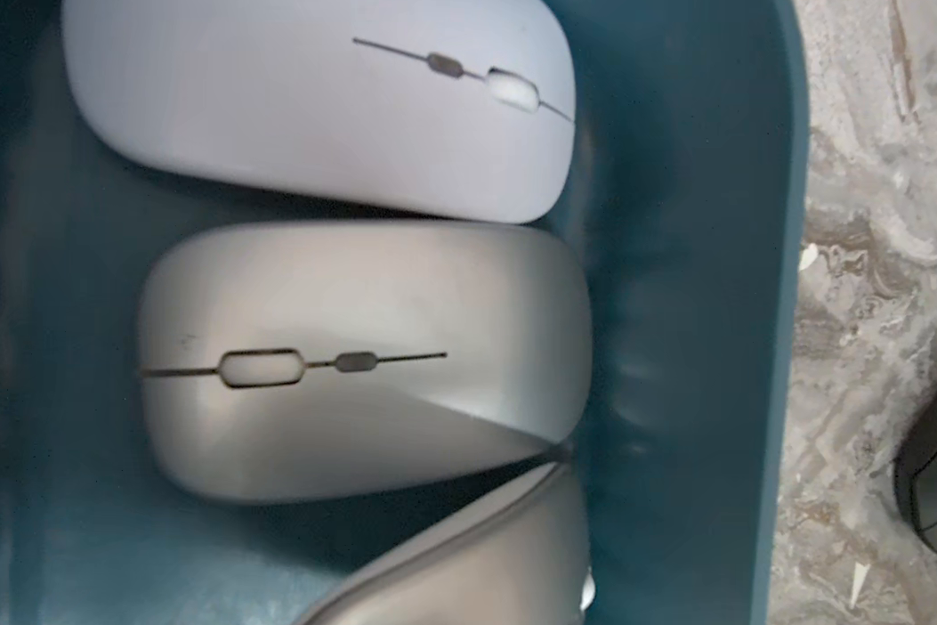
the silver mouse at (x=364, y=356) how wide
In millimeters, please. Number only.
55

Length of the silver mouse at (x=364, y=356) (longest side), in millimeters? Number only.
104

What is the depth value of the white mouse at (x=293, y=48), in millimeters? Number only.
118

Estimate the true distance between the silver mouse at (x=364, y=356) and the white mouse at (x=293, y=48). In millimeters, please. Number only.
59

